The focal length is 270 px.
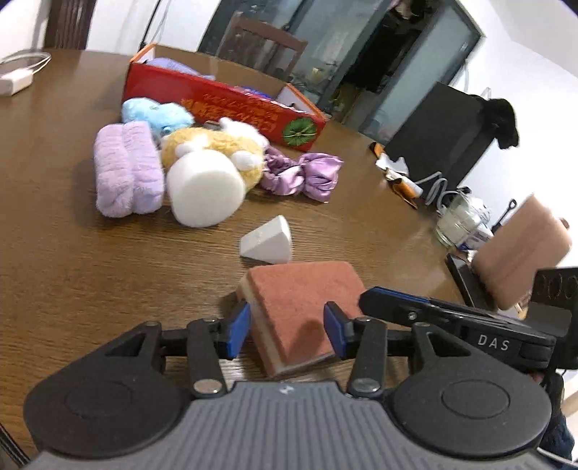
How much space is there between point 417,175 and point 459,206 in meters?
0.185

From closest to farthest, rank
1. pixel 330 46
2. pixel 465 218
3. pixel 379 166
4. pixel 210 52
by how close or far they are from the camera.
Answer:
1. pixel 465 218
2. pixel 379 166
3. pixel 210 52
4. pixel 330 46

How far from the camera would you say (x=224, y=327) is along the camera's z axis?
0.104m

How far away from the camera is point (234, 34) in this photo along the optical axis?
1.017 meters

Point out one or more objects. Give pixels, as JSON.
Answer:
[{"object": "grey cable", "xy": [435, 186]}, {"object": "white charger block", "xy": [14, 82]}, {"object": "clear glass jar", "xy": [457, 222]}]

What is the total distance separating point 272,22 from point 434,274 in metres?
2.099

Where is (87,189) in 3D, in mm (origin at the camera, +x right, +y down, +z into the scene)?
(-172, -45, 181)

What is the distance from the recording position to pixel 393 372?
20.3cm

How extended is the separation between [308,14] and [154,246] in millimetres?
2214

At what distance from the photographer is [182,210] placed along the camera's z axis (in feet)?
0.629

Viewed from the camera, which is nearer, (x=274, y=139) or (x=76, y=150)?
(x=76, y=150)

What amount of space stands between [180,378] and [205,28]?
2.056 metres

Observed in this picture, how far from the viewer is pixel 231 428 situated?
1.75 inches

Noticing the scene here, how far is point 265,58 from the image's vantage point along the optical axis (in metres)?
1.220

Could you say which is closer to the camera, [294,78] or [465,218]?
[465,218]

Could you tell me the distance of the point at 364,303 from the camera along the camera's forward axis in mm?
176

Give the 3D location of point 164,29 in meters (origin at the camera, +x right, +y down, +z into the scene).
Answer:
(-0.833, -1.432, 1.253)

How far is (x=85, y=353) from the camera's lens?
0.109m
